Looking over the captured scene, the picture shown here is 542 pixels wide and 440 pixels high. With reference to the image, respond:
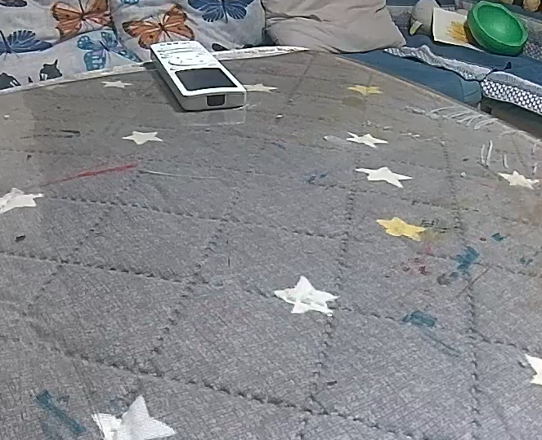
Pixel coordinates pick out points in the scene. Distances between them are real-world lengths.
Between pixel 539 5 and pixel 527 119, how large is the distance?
3.338ft

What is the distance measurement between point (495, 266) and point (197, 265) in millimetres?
124

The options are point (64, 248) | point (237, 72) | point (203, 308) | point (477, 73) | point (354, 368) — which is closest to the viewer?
point (354, 368)

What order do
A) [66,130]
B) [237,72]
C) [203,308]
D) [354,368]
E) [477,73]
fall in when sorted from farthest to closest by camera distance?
[477,73]
[237,72]
[66,130]
[203,308]
[354,368]

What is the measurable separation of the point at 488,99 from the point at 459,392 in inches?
73.96

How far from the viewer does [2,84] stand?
4.798 ft

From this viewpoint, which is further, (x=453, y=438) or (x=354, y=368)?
(x=354, y=368)

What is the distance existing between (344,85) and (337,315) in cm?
29.6

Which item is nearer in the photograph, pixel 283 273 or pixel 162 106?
pixel 283 273

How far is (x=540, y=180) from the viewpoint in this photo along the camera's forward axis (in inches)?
13.16

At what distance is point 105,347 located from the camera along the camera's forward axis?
186mm

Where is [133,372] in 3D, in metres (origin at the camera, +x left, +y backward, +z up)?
(0.042, -0.176, -0.046)

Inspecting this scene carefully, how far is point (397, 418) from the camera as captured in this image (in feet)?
0.546

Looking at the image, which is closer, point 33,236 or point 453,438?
point 453,438

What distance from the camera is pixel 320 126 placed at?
382mm

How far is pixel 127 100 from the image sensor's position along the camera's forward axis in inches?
16.32

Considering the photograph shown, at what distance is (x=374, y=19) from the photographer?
2214 millimetres

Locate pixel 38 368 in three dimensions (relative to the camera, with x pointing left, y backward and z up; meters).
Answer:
(0.072, -0.175, -0.045)

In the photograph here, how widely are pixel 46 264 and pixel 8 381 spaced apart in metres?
0.067

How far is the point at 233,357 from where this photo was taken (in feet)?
0.609

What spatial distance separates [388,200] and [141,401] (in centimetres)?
16.9

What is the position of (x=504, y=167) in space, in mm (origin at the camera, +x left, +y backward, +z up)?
(-140, -345, 35)

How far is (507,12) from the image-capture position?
237.4 centimetres
